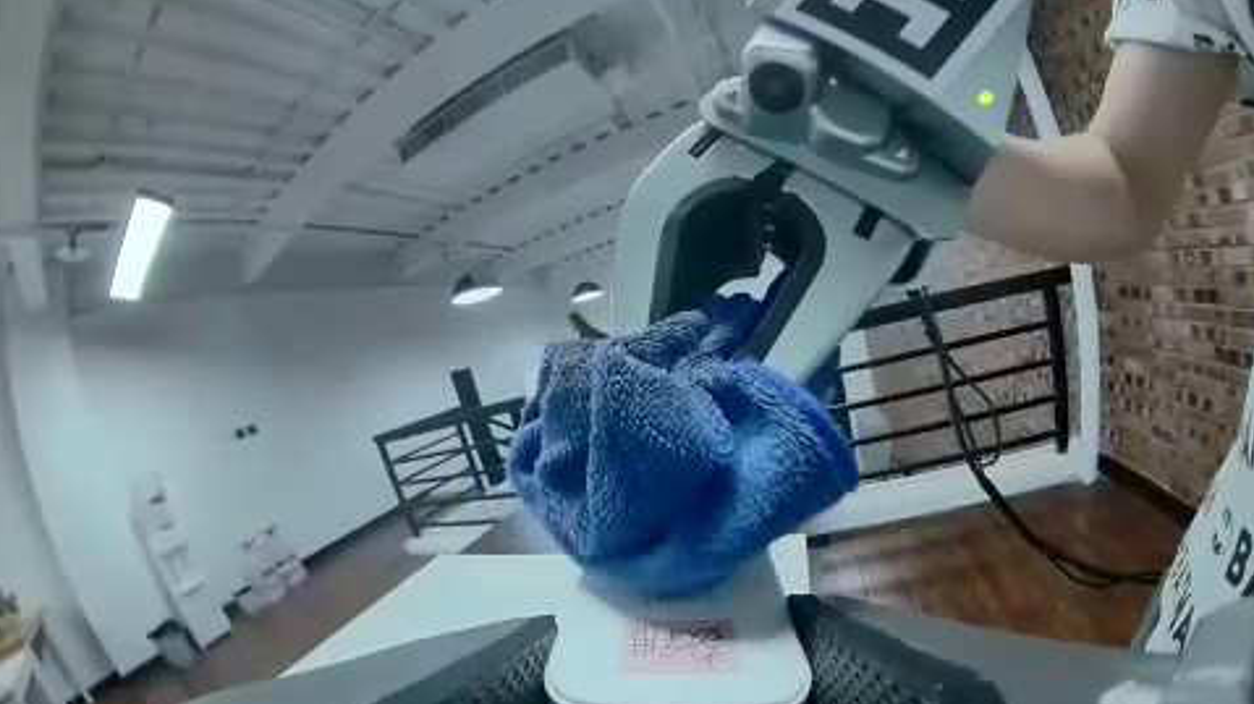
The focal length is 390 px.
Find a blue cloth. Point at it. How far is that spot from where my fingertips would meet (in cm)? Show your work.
Where the fingertips would meet: at (686, 573), depth ≈ 11.0 cm
Blue cloth: at (663, 459), depth ≈ 9.1 cm
Forward = object depth - fingertip depth = 9.1 - 11.0 = -1.9 cm
Right of the fingertips ≈ -0.7 cm
Down from the fingertips ≈ -3.8 cm
Straight-line distance = √(forward² + right² + down²) = √((-1.9)² + (-0.7)² + (-3.8)²) = 4.3 cm
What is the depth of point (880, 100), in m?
0.100
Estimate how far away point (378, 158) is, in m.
2.341
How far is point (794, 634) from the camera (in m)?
0.077
